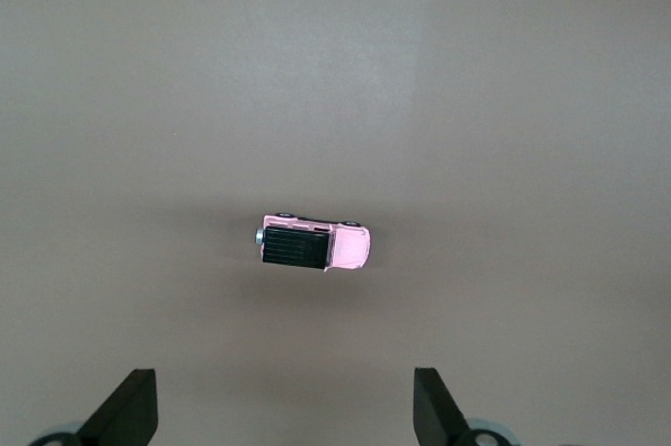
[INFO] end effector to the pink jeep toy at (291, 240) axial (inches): 13
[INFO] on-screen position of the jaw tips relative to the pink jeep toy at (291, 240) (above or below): below
